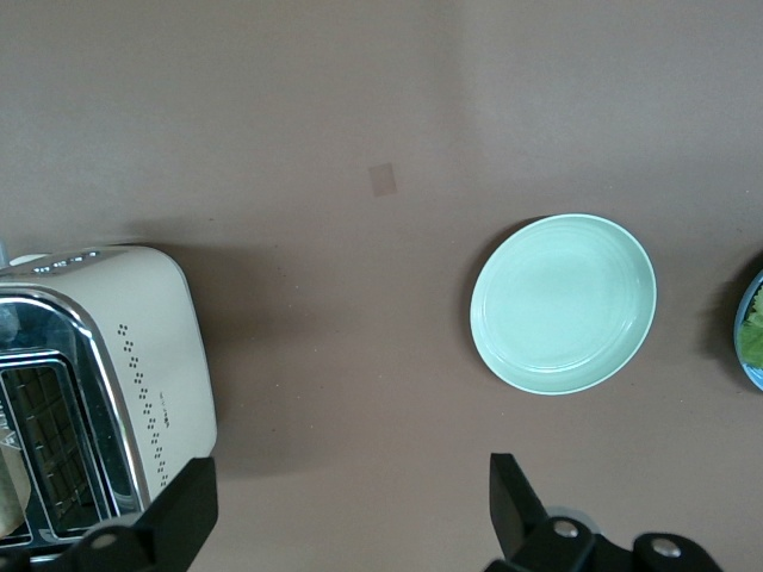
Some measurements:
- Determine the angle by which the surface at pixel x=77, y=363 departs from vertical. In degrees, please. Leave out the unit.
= 85
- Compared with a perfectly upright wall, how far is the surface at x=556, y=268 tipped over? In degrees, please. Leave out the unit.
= 88
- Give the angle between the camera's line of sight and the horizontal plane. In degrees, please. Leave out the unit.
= 75
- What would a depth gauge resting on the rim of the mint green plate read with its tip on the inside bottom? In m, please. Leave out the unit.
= 0.016
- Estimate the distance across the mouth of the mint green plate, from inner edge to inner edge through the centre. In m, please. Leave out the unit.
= 0.187
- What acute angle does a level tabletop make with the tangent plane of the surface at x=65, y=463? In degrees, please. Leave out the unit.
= 85
